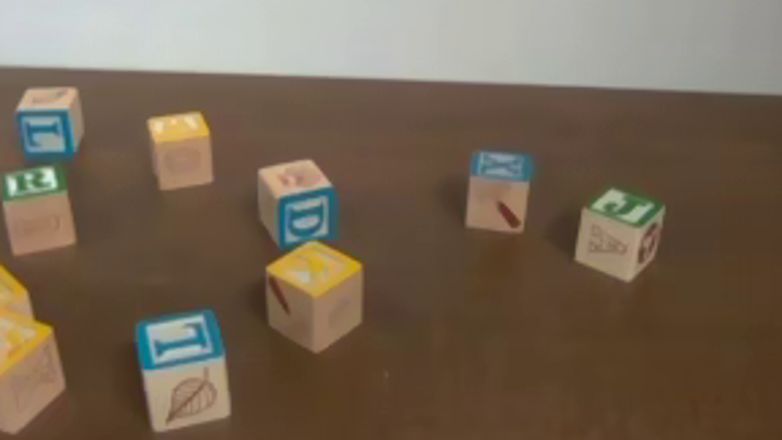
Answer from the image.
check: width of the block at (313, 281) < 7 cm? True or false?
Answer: true
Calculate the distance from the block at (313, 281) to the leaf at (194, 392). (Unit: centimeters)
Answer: 6.7 cm
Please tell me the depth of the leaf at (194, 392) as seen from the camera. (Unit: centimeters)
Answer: 32.9 cm
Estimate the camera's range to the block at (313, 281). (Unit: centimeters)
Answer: 36.4 cm
